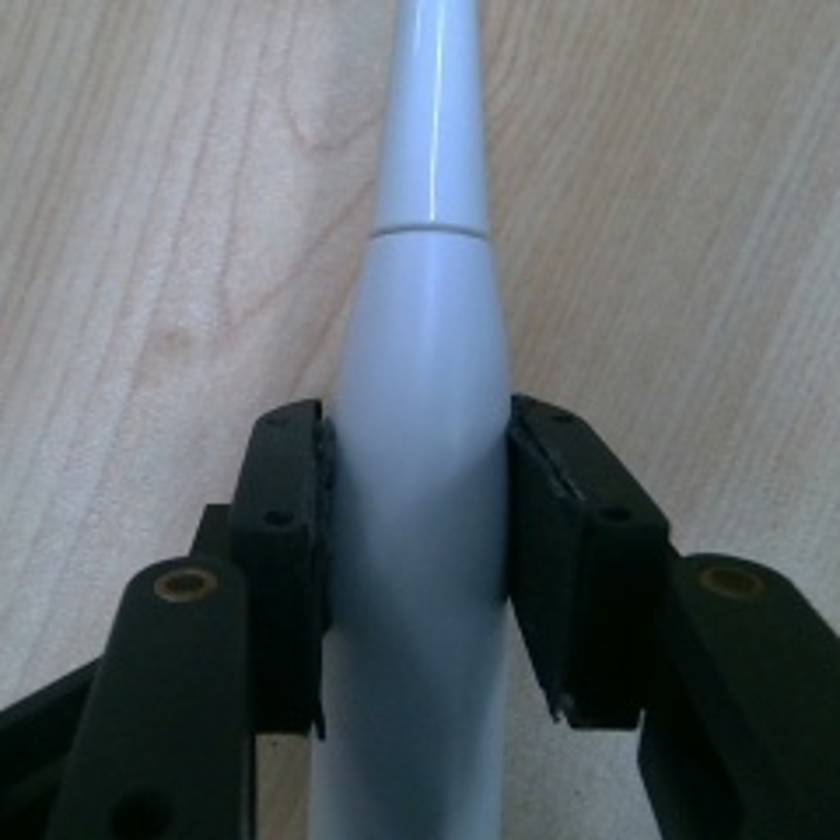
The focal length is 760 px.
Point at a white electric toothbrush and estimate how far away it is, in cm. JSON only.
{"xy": [407, 761], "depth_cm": 8.6}
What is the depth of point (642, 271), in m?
0.11
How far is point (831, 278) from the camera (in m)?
0.11
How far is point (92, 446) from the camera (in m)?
0.11
